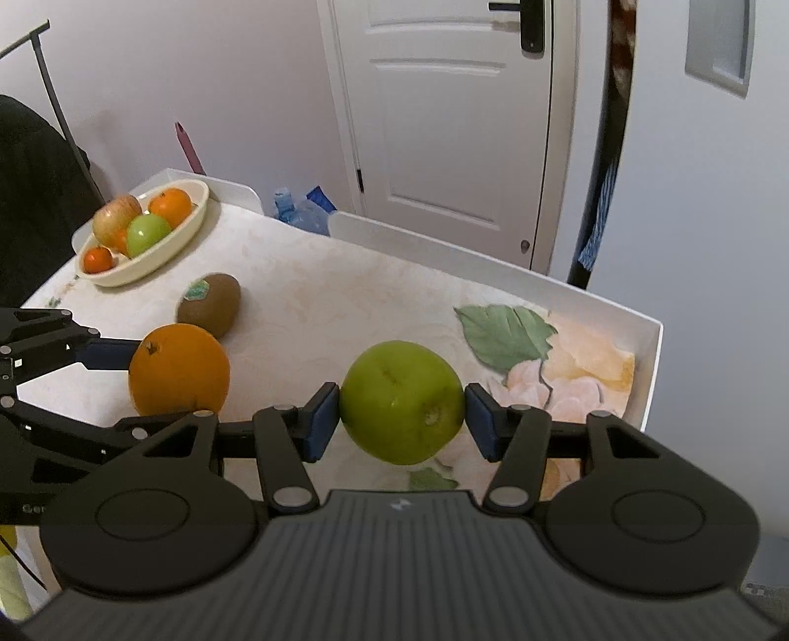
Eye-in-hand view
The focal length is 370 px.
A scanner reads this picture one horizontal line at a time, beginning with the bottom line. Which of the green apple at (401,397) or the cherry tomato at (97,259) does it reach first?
The green apple
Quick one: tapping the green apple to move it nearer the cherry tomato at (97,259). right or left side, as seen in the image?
Right
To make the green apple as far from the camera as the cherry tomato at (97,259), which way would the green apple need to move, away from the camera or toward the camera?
Away from the camera
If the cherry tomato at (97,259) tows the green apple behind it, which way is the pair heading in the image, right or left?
Left
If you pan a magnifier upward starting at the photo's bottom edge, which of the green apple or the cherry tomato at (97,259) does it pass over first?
The green apple
